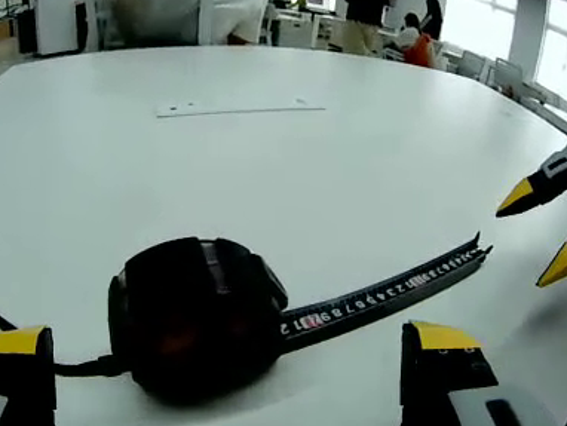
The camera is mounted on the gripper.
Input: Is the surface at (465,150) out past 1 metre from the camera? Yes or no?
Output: no
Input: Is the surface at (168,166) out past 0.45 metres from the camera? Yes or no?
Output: no
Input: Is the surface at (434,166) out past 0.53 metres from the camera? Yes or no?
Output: no
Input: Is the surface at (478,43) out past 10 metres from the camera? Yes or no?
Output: no
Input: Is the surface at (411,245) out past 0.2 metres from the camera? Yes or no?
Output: yes
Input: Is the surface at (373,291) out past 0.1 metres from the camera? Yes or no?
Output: yes
